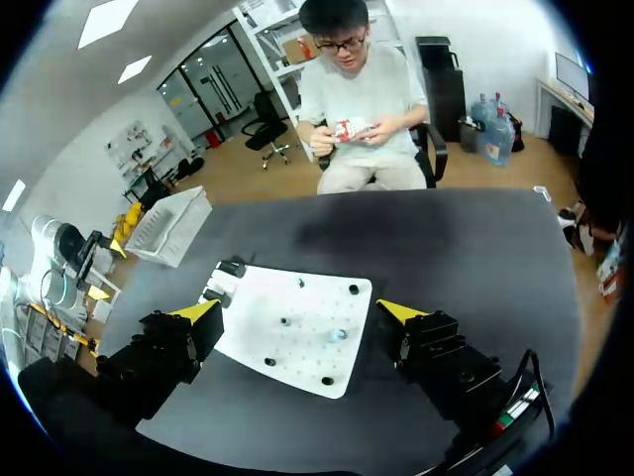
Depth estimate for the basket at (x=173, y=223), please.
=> 0.460 meters.
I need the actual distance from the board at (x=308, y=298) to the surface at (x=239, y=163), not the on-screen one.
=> 3.043 meters.
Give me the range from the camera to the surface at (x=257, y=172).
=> 2.451 meters.
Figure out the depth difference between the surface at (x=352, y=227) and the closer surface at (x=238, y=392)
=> 0.126 meters.
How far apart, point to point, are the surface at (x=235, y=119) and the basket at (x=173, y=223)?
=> 4.389 meters.
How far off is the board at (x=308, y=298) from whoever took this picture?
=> 0.282 meters.
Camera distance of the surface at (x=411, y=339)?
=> 0.069 meters.
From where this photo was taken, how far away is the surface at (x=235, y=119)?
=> 3.926 meters.
